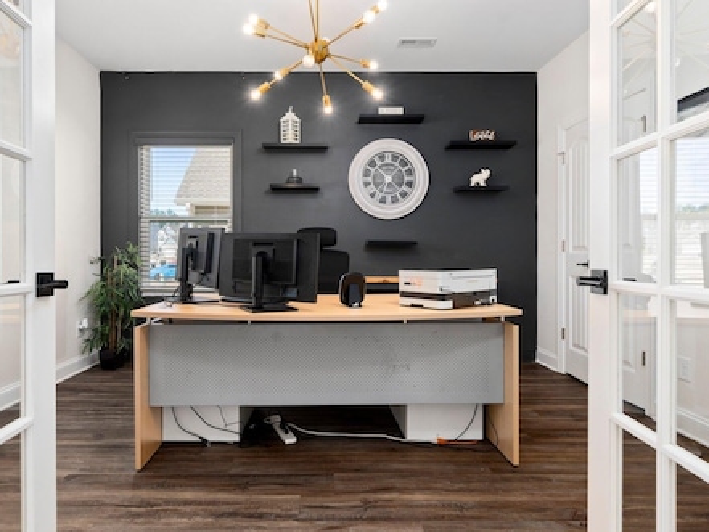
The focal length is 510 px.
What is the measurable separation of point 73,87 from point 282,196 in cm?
202

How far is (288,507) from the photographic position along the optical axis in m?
2.06

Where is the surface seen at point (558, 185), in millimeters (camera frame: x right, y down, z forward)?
(1801, -718, 4628)

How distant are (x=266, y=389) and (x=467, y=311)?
1.09 m

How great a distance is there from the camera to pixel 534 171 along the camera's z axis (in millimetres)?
5015

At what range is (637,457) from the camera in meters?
1.26

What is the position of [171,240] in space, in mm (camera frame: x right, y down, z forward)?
(-1785, -250, 4797)

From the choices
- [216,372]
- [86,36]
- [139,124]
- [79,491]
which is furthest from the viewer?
[139,124]

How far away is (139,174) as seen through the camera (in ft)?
15.5

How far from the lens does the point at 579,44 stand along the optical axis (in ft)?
13.7

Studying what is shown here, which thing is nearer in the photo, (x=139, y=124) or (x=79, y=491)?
(x=79, y=491)

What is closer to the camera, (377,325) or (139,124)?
(377,325)

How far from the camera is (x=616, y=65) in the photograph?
133 centimetres

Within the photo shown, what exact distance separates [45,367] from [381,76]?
13.9ft

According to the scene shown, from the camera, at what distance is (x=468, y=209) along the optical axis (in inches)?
196

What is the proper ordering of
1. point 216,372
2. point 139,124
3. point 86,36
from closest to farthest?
point 216,372, point 86,36, point 139,124

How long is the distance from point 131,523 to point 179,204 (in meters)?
3.41

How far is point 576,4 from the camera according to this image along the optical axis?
3.61m

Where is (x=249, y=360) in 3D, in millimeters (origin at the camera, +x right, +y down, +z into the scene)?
(-540, 484, 2568)

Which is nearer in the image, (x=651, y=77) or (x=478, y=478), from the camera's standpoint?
(x=651, y=77)

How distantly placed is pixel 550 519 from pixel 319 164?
3.60 metres

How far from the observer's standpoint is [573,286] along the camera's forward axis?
4.46 m

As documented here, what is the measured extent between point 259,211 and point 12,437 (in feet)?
12.4
